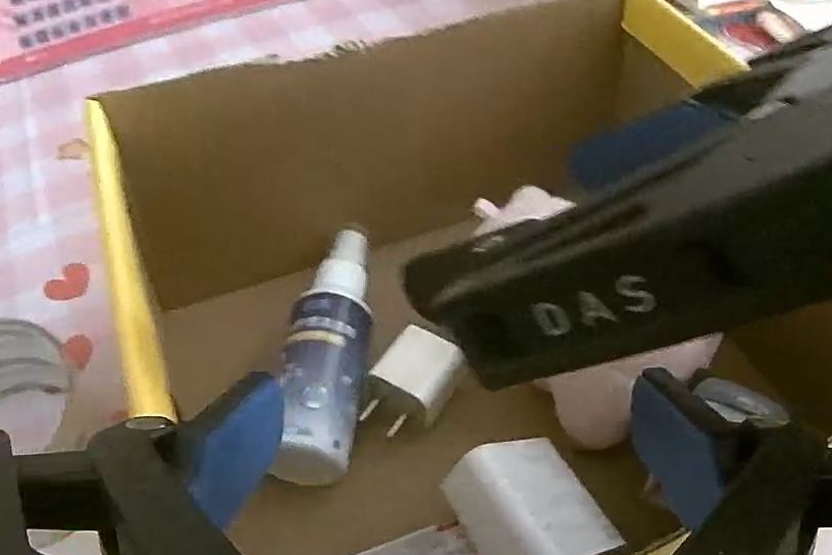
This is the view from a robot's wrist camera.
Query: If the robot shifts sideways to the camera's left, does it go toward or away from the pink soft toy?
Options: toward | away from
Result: away from
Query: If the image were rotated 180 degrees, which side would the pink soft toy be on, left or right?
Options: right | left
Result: left
